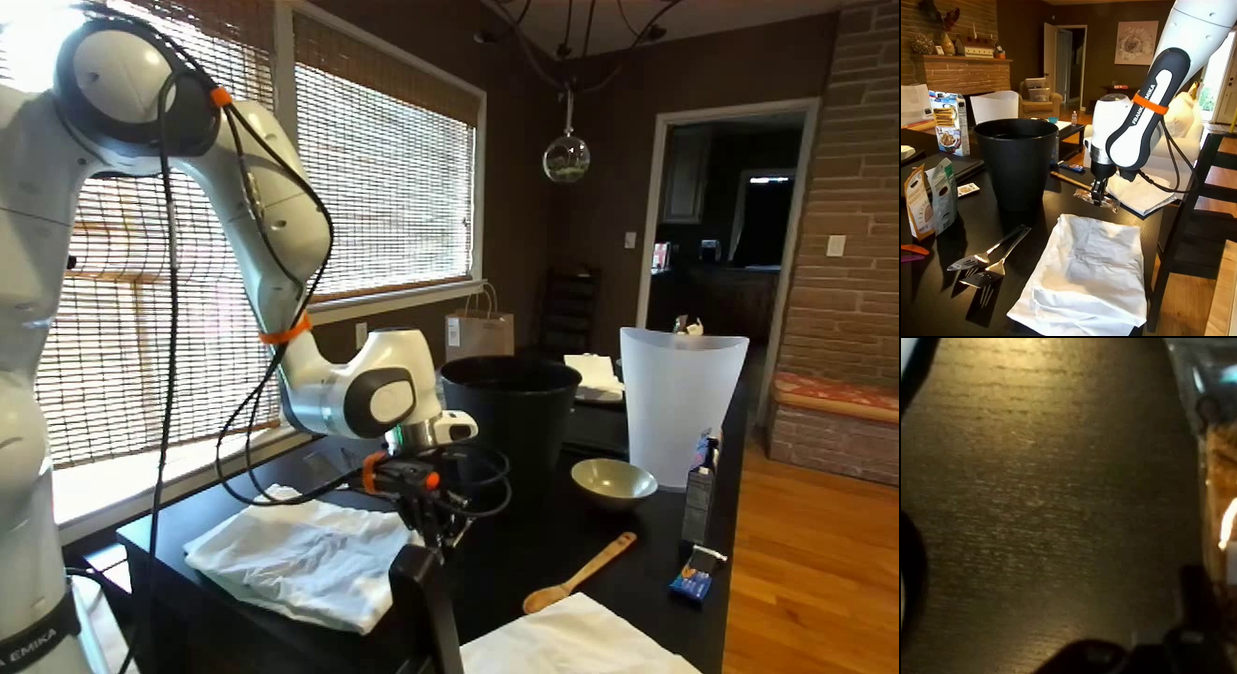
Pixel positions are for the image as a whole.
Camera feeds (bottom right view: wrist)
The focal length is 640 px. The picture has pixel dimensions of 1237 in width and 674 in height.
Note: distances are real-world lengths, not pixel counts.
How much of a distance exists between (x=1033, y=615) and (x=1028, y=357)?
98 millimetres

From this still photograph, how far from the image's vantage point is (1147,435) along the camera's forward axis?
8.27 inches

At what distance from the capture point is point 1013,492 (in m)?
0.232

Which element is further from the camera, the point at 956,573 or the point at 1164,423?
the point at 956,573

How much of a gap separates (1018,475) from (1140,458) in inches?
1.76

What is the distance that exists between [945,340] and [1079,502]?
7.0 cm

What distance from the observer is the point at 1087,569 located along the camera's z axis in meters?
0.236

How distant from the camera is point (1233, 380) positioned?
0.466ft

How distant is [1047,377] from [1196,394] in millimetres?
79

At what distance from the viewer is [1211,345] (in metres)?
0.143

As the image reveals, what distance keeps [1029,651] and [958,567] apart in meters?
0.044

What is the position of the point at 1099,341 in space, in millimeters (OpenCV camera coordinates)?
(10, -52, 204)

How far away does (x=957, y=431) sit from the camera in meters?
0.230

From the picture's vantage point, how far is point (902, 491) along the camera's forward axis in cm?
24.6

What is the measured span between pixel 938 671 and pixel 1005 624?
0.138 feet

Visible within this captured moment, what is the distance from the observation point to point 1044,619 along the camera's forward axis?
0.817ft

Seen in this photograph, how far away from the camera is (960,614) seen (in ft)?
0.853

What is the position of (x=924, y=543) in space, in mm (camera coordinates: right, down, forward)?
(-54, 15, 252)

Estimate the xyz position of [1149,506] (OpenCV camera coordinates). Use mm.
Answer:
(28, 0, 219)

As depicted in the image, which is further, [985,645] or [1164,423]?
[985,645]

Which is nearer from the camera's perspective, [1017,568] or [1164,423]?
[1164,423]
